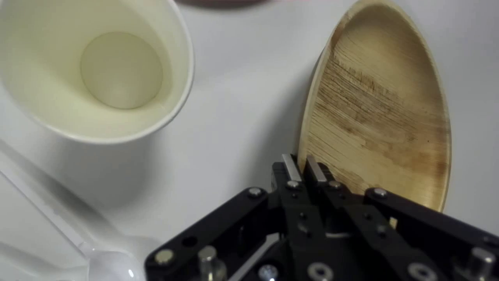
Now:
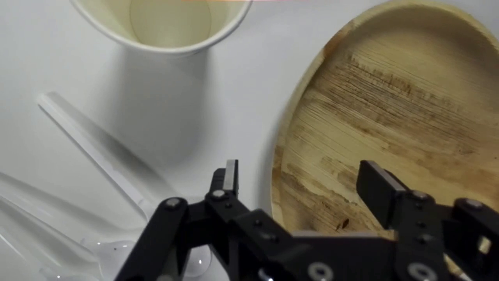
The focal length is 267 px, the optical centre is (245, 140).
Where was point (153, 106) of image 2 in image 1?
[100, 152]
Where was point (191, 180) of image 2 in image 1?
[136, 221]
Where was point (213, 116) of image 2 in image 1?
[160, 161]
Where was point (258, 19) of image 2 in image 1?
[209, 74]
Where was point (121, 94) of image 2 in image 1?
[68, 139]
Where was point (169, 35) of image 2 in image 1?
[120, 87]
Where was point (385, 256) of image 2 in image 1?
on the gripper
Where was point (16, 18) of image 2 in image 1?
out of view
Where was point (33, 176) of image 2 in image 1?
out of view
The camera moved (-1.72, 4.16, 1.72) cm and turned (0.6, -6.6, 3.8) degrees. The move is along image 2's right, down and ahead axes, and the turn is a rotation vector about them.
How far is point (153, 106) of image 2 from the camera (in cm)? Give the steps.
Same point in image 1: (100, 152)
Lens distortion: small
Corrected for the turn = (100, 152) rotated by (-0.6, 6.6, -3.8) degrees = (139, 162)
Parallax in y = 162 - 106 = 56 px
Pixels from centre = 162 - 140 = 22 px
Depth = (focal length * move down - pixels from centre * move ahead) / parallax = (267 * 4.16 - 22 * 1.72) / 56 = (1110.72 - 37.84) / 56 = 1072.88 / 56 = 19.2 cm
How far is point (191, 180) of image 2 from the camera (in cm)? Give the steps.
Same point in image 1: (136, 221)
Lens distortion: small
Corrected for the turn = (136, 221) rotated by (-0.6, 6.6, -3.8) degrees = (176, 227)
Parallax in y = 227 - 180 = 47 px
Pixels from centre = 227 - 140 = 87 px
Depth = (focal length * move down - pixels from centre * move ahead) / parallax = (267 * 4.16 - 87 * 1.72) / 47 = (1110.72 - 149.64) / 47 = 961.08 / 47 = 20.4 cm
